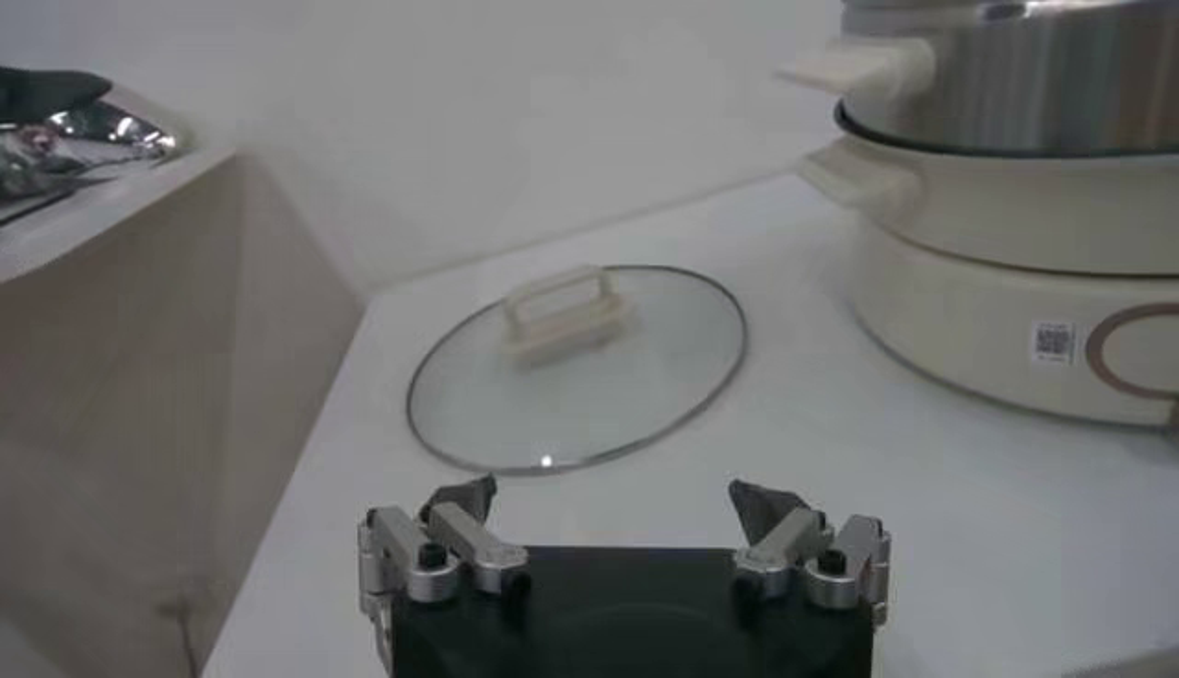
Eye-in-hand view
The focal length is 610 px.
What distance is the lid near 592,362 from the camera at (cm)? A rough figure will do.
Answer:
about 48 centimeters
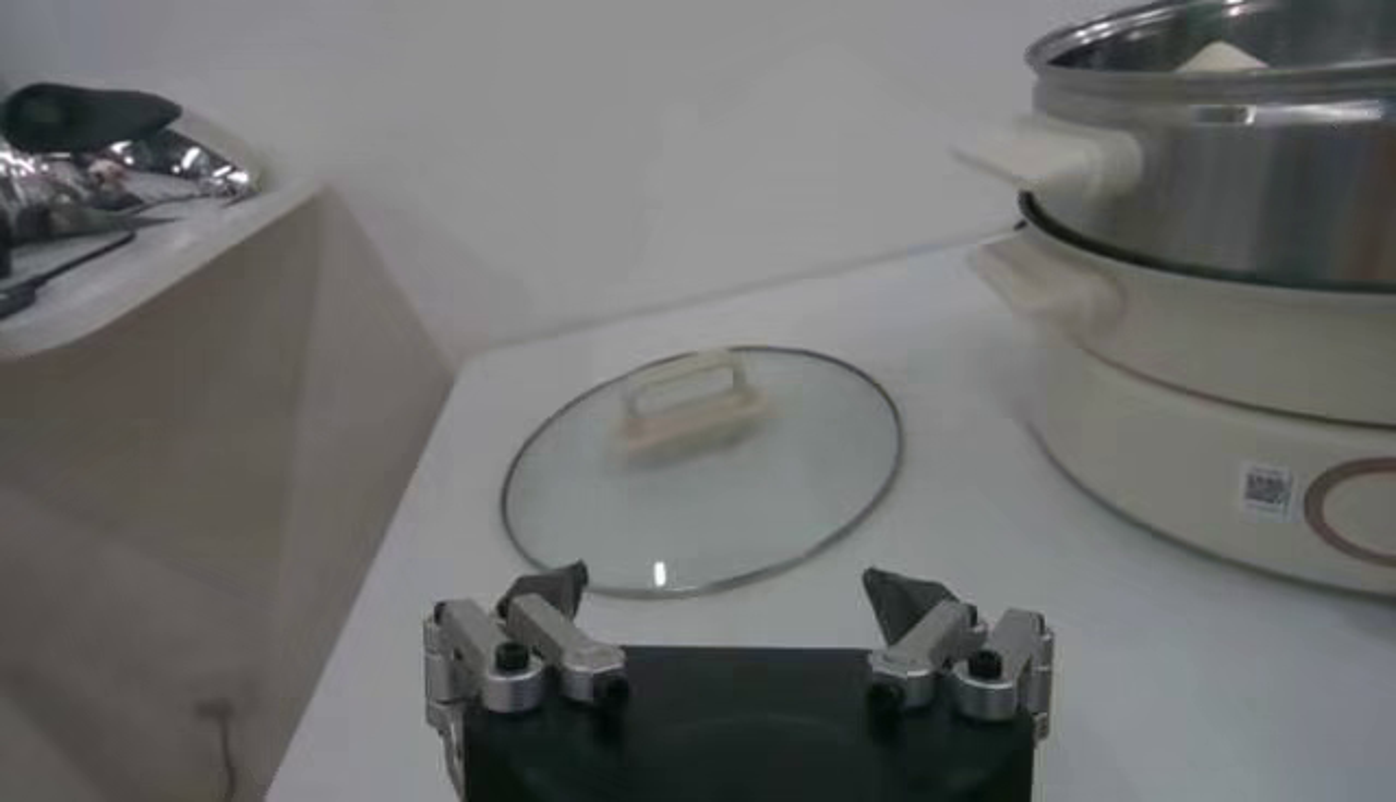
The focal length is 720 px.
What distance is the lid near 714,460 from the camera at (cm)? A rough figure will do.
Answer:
about 49 centimeters
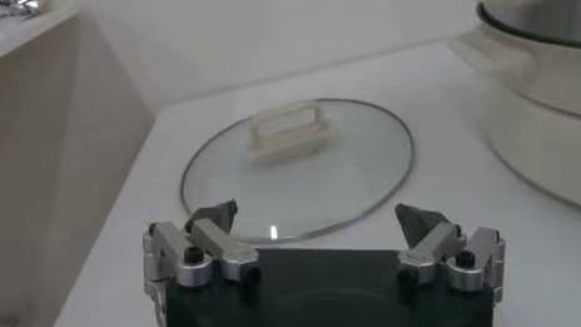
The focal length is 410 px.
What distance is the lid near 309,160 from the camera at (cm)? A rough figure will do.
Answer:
about 48 centimeters
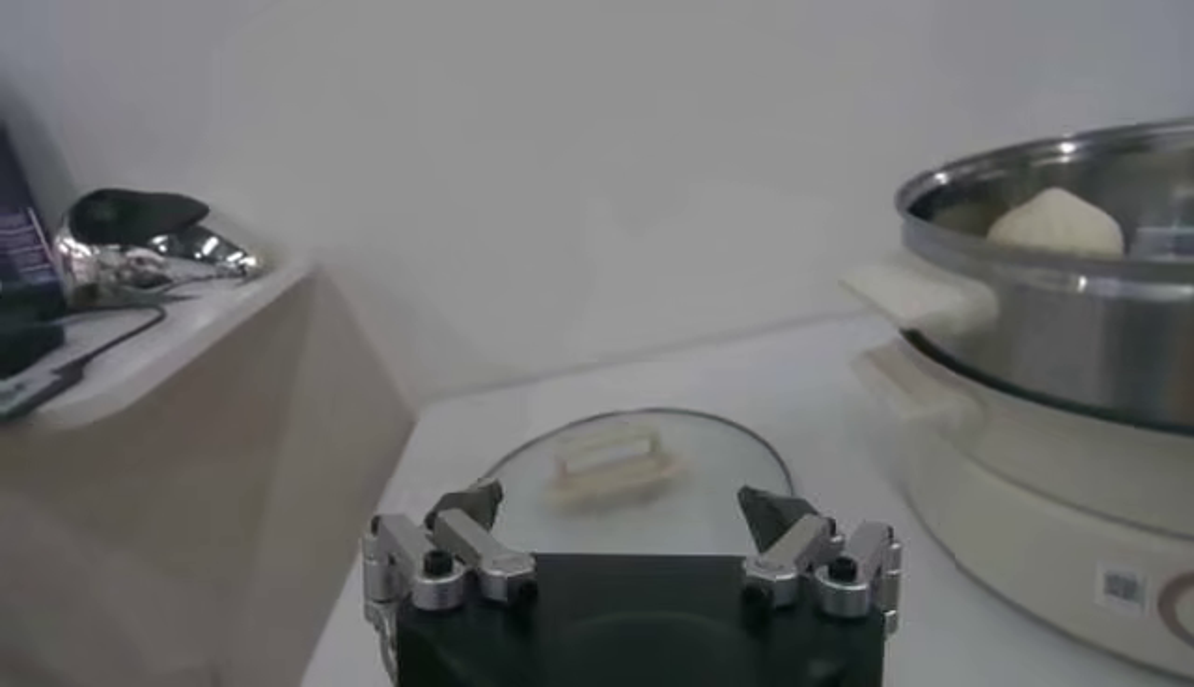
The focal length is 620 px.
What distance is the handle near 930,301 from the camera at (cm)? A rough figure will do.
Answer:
about 30 centimeters
